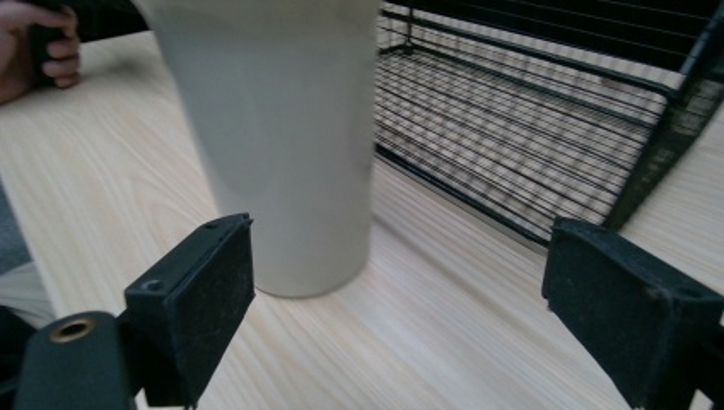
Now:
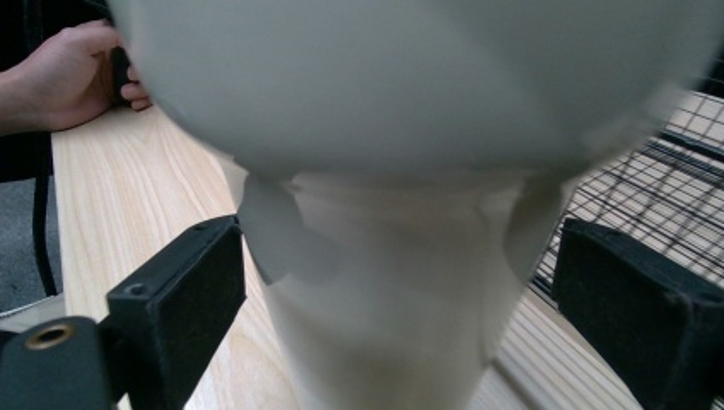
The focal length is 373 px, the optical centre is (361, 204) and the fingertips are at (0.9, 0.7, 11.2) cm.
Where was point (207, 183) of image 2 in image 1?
[149, 144]
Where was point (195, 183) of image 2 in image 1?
[134, 142]
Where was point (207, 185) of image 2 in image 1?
[150, 146]
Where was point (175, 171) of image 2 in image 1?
[112, 134]
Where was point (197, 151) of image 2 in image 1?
[131, 117]
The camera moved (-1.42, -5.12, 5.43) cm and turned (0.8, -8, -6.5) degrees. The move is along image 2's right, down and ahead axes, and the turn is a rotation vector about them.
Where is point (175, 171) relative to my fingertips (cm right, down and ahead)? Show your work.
Same point in image 1: (112, 134)
Lens distortion: small
Without the rotation = (112, 134) rotated by (-0.8, 8, 6.5) degrees = (190, 122)
Disparity in y = 122 − 171 = -49 px
Pixels from centre = 122 − 204 = -82 px
Depth = (focal length × move down − pixels from centre × move ahead) / disparity = (373 × (-5.12) − (-82) × 5.43) / (-49) = (-1909.76 − (-445.26)) / (-49) = -1464.5 / (-49) = 29.9 cm
Right of the camera ≈ -15.1 cm
Down from the camera ≈ -2.7 cm
From the fingertips = (right, down, depth) − fingertips = (-15.1, -2.7, 29.9) − (0.9, 0.7, 11.2) = (-16.0, -3.4, 18.7) cm
Between the fingers? no
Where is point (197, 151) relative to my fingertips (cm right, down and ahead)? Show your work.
Same point in image 1: (131, 117)
Lens distortion: small
Without the rotation = (131, 117) rotated by (-0.8, 8, 6.5) degrees = (208, 107)
Disparity in y = 107 − 151 = -44 px
Pixels from centre = 107 − 204 = -97 px
Depth = (focal length × move down − pixels from centre × move ahead) / disparity = (373 × (-5.12) − (-97) × 5.43) / (-44) = (-1909.76 − (-526.71)) / (-44) = -1383.05 / (-44) = 31.4 cm
Right of the camera = (x − centre x) × depth / focal length = (197 − 361) × 31.4 / 373 = -13.8 cm
Down from the camera = (y − centre y) × depth / focal length = (151 − 204) × 31.4 / 373 = -4.5 cm
From the fingertips = (right, down, depth) − fingertips = (-13.8, -4.5, 31.4) − (0.9, 0.7, 11.2) = (-14.7, -5.2, 20.2) cm
Between the fingers? no
